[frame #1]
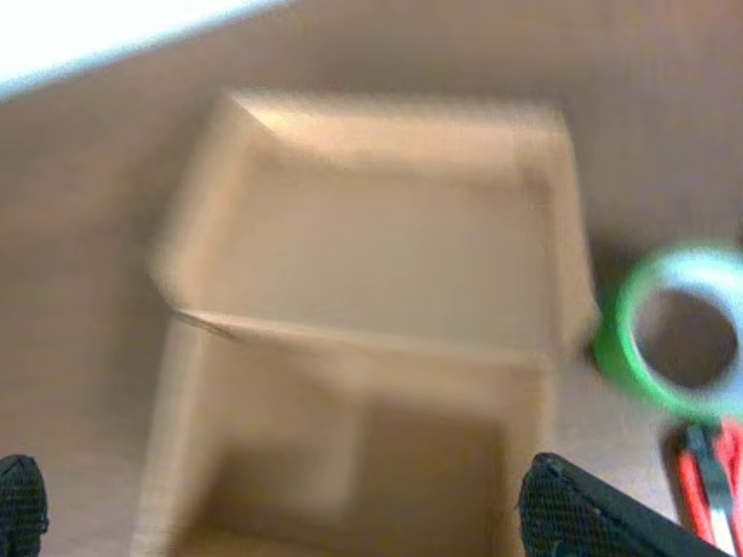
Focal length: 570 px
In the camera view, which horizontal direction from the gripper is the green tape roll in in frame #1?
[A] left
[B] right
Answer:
B
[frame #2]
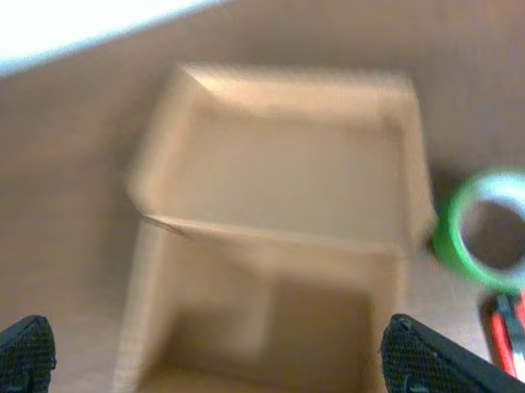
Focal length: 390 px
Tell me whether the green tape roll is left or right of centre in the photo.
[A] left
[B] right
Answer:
B
